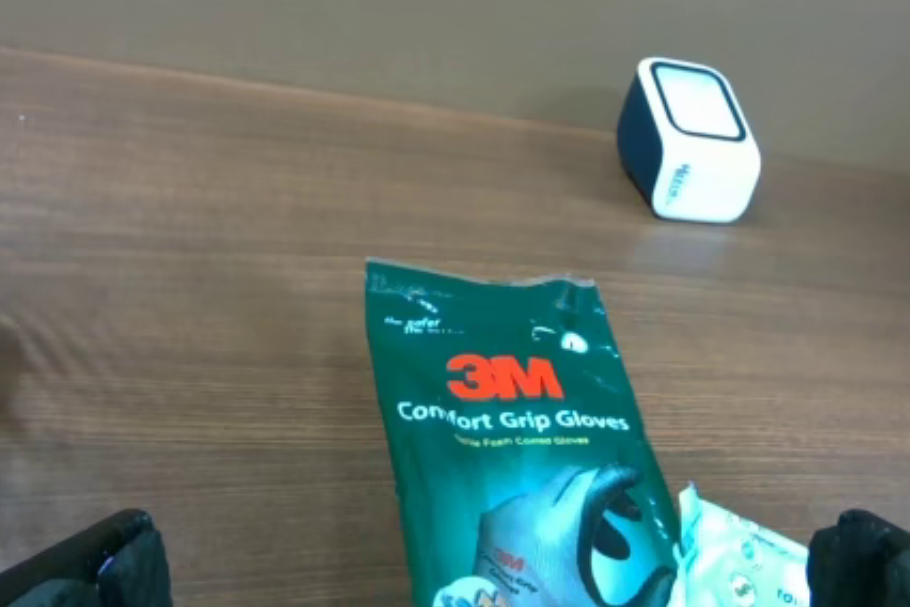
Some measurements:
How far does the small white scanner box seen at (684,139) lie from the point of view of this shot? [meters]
0.525 m
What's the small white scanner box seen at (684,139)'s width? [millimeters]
109 mm
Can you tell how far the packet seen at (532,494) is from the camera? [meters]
0.286 m
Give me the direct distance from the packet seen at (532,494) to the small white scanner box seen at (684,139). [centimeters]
33.7 cm
